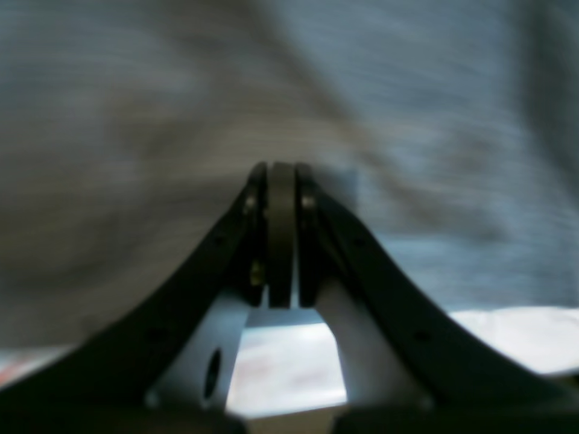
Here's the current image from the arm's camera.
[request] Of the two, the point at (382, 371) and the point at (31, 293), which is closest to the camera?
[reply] The point at (382, 371)
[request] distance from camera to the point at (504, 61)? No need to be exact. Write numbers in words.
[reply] Thirteen centimetres
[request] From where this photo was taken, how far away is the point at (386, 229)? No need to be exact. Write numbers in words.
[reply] Fourteen centimetres
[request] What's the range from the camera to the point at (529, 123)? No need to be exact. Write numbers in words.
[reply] Thirteen centimetres
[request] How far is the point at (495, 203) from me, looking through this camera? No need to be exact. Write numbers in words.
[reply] Fourteen centimetres
